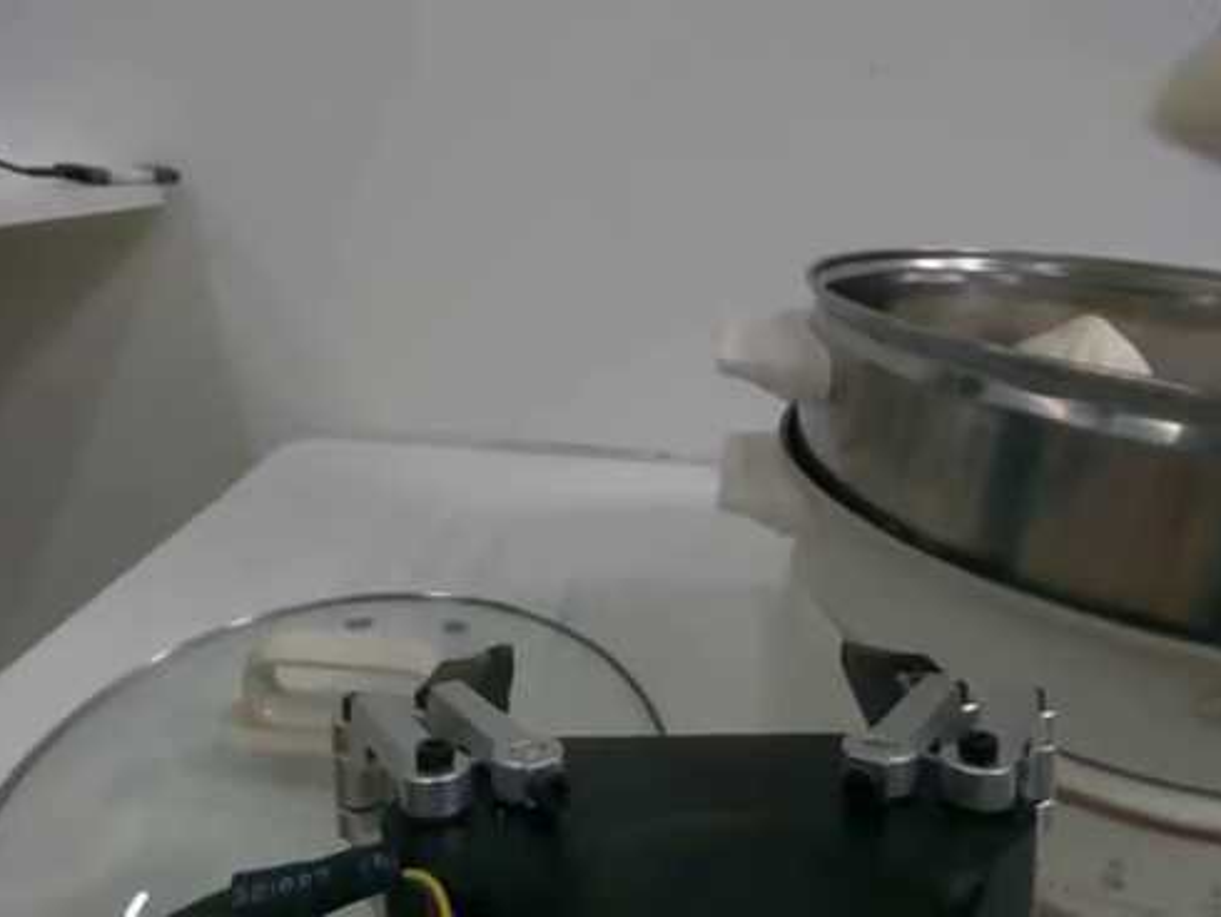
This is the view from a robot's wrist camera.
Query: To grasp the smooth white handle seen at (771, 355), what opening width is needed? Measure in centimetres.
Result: 4.4 centimetres
